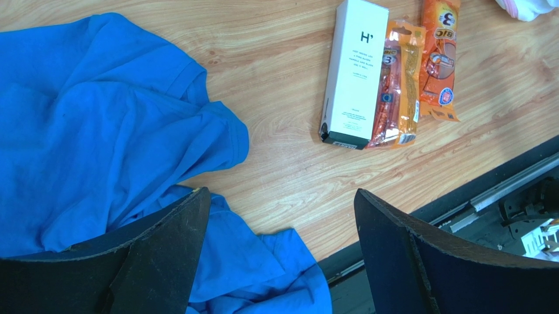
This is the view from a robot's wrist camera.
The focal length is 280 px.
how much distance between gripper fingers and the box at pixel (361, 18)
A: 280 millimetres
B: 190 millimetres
A
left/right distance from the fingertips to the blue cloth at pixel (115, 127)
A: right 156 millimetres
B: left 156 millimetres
B
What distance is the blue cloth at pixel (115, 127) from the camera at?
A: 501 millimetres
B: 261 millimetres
B
